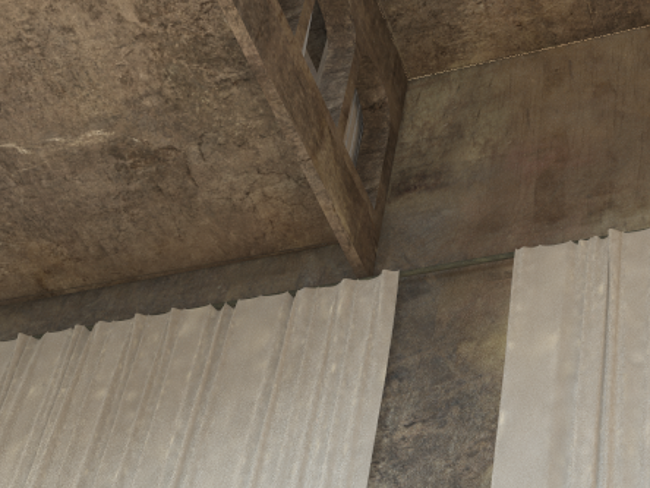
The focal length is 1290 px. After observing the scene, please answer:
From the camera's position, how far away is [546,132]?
1156 cm

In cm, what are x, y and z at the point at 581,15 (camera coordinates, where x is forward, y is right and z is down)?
(1219, 235, -205)

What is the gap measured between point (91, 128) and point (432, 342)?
3.34m

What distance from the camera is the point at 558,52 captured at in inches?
487

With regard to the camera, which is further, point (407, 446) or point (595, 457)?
point (407, 446)

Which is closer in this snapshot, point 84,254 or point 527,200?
point 527,200

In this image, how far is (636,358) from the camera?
9.03m

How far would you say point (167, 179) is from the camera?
11.4m

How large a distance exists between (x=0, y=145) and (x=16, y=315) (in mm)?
1912

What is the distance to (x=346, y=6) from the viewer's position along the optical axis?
11.7 m

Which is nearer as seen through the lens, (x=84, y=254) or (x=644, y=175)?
(x=644, y=175)

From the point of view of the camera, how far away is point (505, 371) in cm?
941

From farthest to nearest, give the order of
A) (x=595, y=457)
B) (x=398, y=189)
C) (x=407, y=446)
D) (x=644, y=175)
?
(x=398, y=189)
(x=644, y=175)
(x=407, y=446)
(x=595, y=457)

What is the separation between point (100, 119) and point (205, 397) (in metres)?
2.42

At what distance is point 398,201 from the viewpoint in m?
11.6

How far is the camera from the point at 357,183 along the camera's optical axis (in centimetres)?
1109

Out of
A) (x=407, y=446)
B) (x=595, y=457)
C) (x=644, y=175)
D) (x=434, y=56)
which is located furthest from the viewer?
(x=434, y=56)

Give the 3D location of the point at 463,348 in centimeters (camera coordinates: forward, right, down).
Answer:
(999, 107, 79)

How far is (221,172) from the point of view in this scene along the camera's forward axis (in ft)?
36.7

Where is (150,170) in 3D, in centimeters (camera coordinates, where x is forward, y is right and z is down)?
(1132, -146, -58)

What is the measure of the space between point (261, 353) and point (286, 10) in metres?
2.68

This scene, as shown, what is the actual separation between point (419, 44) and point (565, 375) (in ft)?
14.9

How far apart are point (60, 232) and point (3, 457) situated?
7.19 feet
